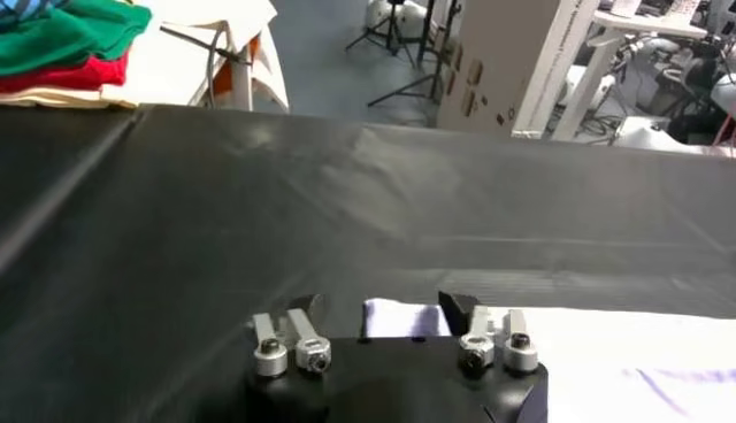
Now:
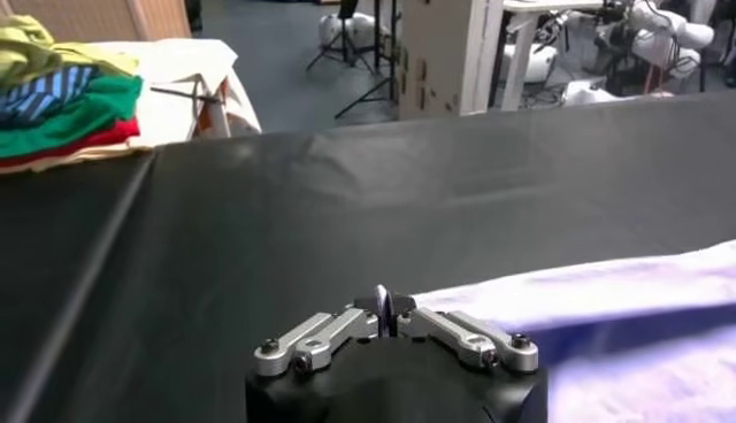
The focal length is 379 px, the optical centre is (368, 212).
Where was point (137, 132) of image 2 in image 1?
[119, 80]
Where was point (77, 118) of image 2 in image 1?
[30, 42]
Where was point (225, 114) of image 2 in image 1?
[250, 79]
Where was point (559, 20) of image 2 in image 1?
[633, 46]
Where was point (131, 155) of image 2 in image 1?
[103, 110]
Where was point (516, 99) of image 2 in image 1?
[575, 126]
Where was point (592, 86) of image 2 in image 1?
[654, 126]
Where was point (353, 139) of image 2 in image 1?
[416, 148]
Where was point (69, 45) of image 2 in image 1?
out of view
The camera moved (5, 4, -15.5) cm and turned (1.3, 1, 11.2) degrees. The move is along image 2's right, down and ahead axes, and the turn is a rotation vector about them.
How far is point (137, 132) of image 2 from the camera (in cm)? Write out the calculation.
Same point in image 1: (119, 80)
Lens distortion: small
Corrected for the turn = (119, 80) rotated by (-1.3, -1, -11.2) degrees = (91, 140)
Disparity in x = 91 - 137 = -46 px
Pixels from centre = 91 - 368 = -277 px
Depth = (focal length * move right - pixels from centre * move ahead) / disparity = (379 * 5 - (-277) * (-15.5)) / (-46) = (1895 - 4293.5) / (-46) = -2398.5 / (-46) = 52.1 cm
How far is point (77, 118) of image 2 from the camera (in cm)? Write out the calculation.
Same point in image 1: (30, 42)
Lens distortion: small
Corrected for the turn = (30, 42) rotated by (-1.3, -1, -11.2) degrees = (-5, 119)
Disparity in x = -5 - 77 = -82 px
Pixels from centre = -5 - 368 = -373 px
Depth = (focal length * move right - pixels from centre * move ahead) / disparity = (379 * 5 - (-373) * (-15.5)) / (-82) = (1895 - 5781.5) / (-82) = -3886.5 / (-82) = 47.4 cm
